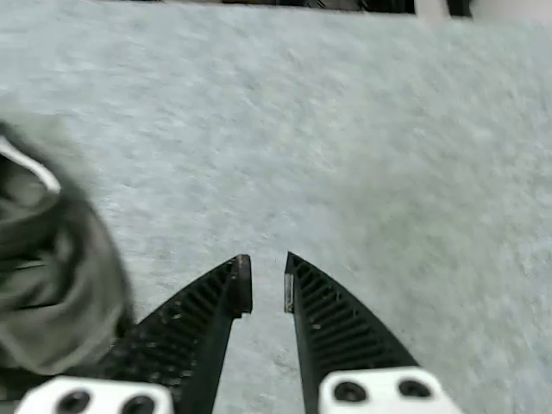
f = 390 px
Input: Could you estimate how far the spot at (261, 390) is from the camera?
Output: 10.4 in
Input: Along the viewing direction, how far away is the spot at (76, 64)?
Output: 12.6 in
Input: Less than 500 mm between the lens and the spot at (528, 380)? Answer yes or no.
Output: Yes
